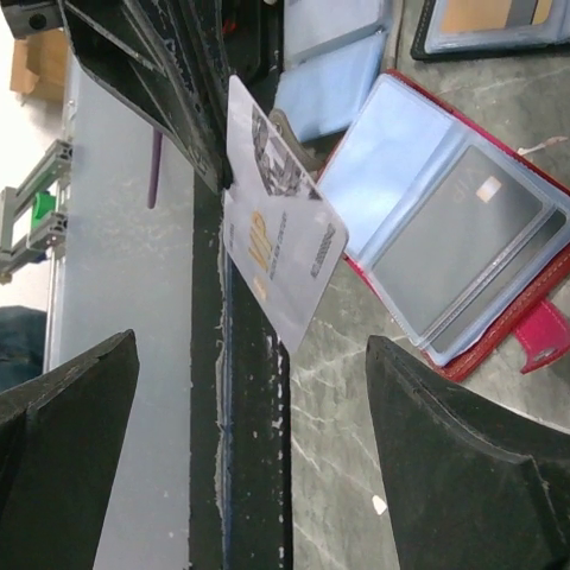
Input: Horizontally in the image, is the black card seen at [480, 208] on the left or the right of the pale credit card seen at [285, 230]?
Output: Right
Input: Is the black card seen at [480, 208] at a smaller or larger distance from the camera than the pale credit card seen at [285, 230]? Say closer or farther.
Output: Farther
